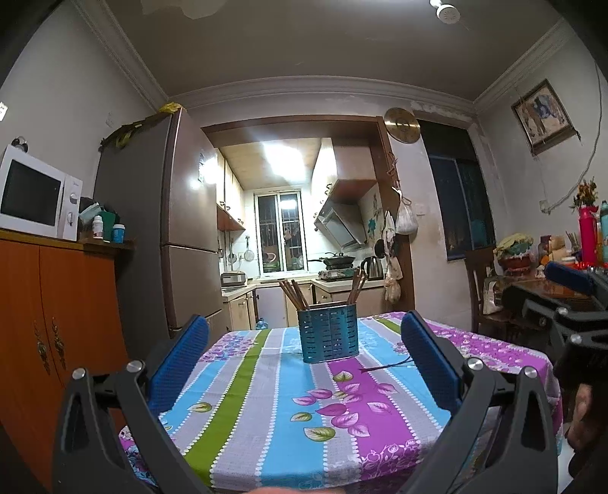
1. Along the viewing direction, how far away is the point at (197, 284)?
1029 millimetres
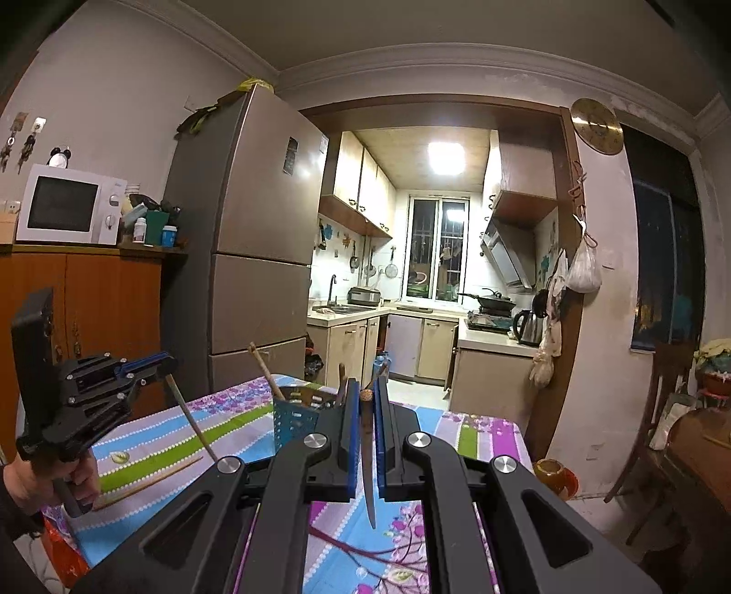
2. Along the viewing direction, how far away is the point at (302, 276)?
1258 millimetres
